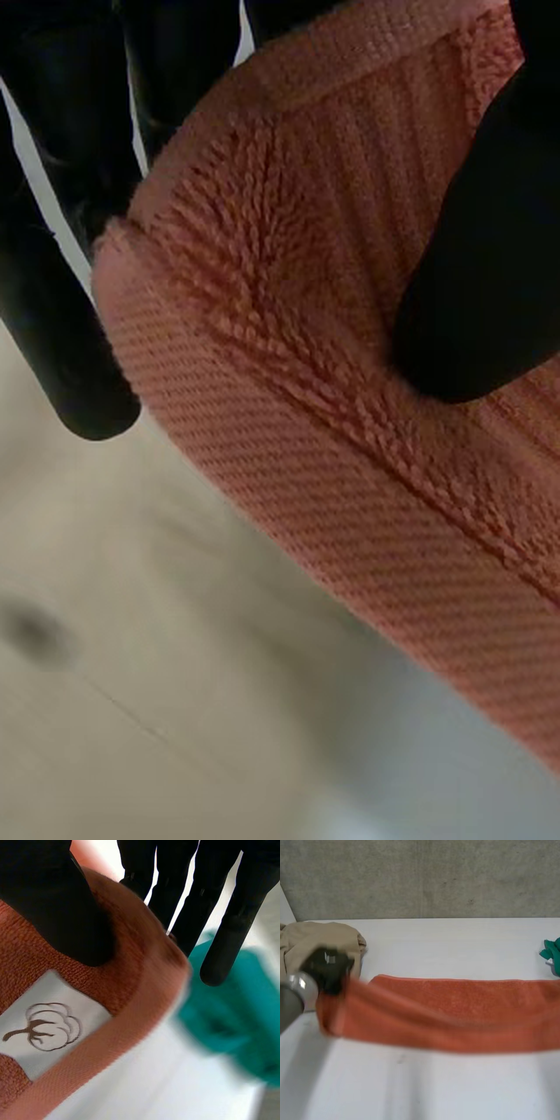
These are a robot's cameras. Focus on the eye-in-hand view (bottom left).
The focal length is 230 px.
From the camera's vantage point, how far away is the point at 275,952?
592 mm

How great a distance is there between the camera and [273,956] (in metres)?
0.59

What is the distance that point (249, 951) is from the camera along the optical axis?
1.130 ft

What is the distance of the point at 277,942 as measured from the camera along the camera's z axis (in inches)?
22.78

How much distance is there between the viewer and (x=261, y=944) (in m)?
0.57

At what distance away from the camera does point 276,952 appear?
591mm

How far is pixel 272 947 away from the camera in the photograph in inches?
23.28

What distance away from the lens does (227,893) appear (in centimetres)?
54.6
